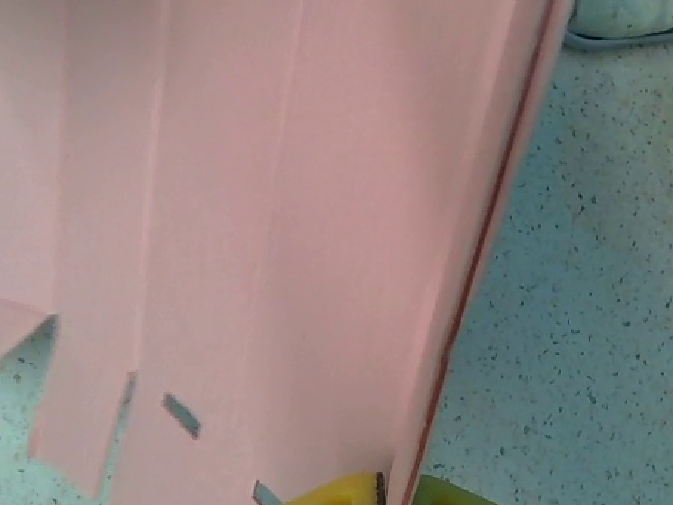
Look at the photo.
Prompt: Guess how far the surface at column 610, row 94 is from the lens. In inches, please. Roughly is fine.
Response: 12 inches.

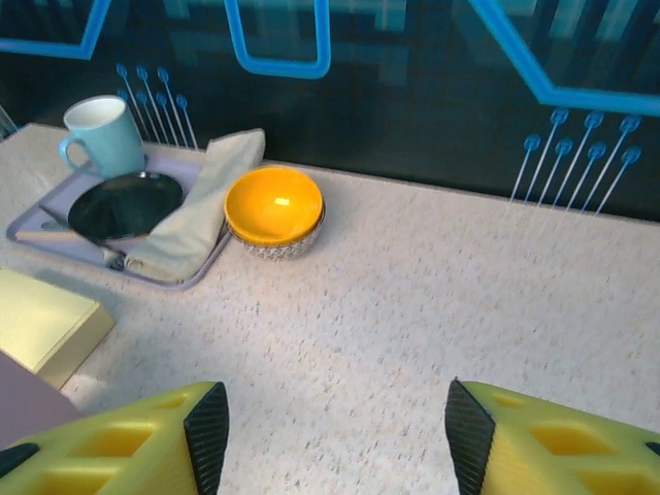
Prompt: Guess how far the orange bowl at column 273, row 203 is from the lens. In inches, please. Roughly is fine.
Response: 19 inches.

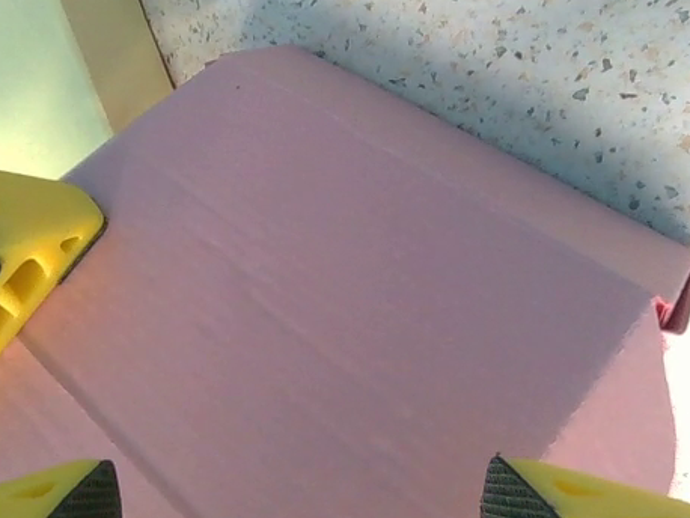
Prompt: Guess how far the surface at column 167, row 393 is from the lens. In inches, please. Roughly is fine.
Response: 5 inches.

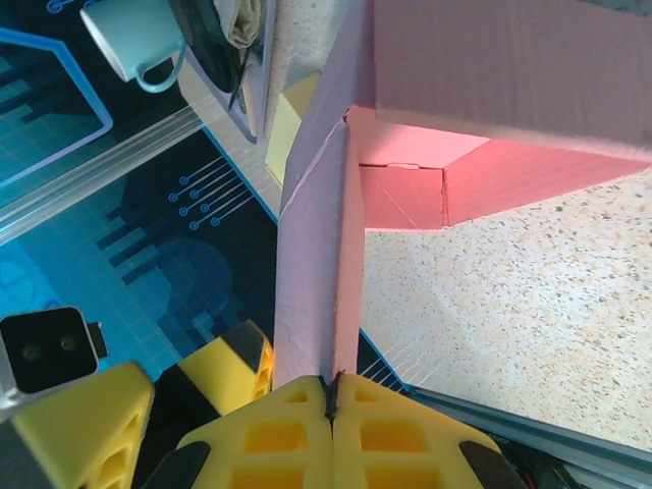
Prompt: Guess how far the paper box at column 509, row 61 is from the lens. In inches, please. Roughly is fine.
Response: 4 inches.

